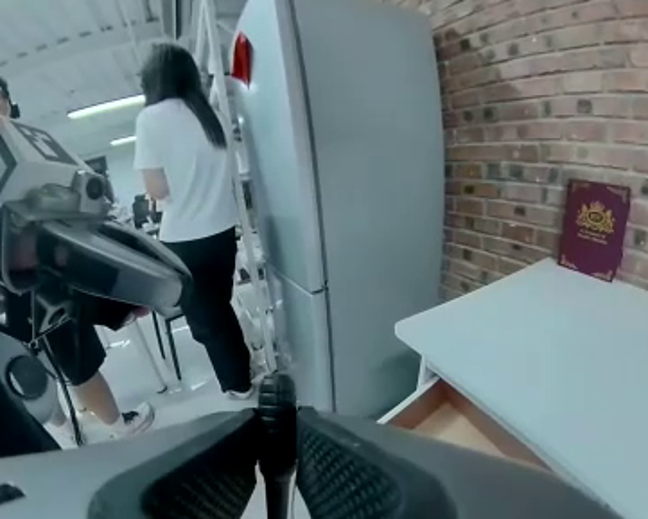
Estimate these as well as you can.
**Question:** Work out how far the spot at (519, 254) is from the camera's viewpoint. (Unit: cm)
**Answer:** 78.6 cm from the camera.

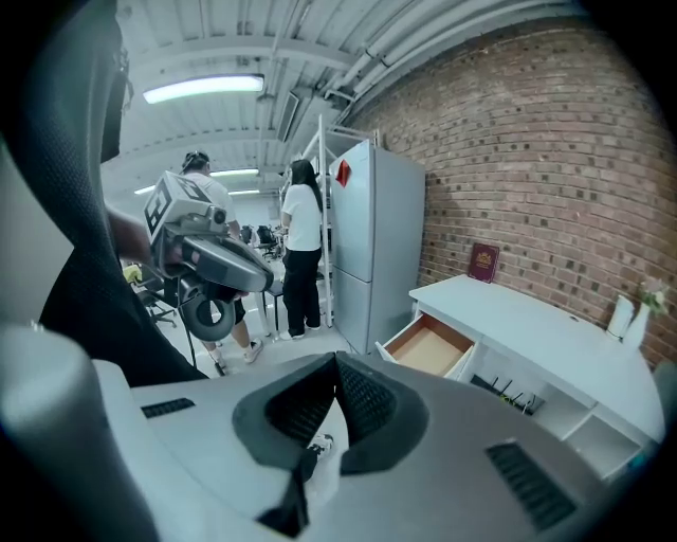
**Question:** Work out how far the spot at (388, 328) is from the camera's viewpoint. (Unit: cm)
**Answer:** 126.3 cm from the camera.

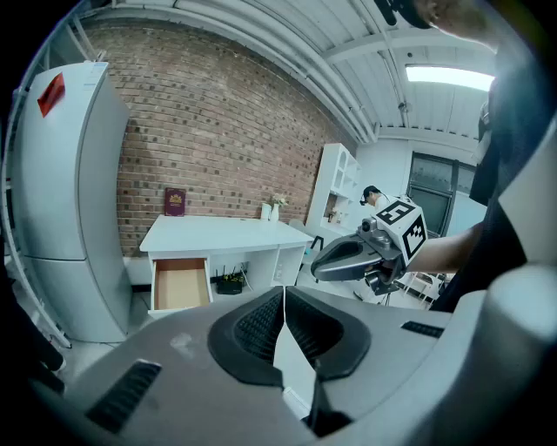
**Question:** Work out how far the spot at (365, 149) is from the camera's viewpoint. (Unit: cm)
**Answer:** 234.4 cm from the camera.

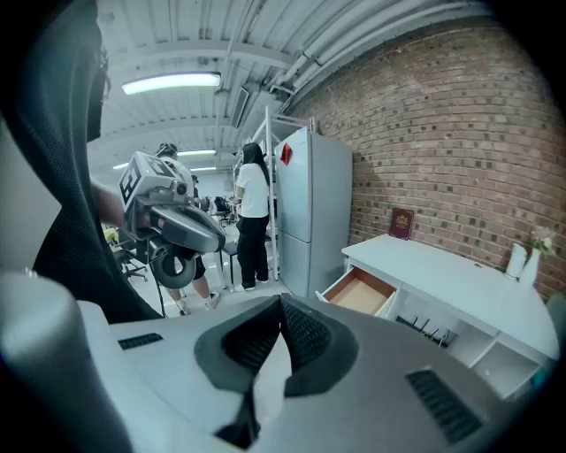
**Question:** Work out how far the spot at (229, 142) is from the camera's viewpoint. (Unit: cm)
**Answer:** 374.5 cm from the camera.

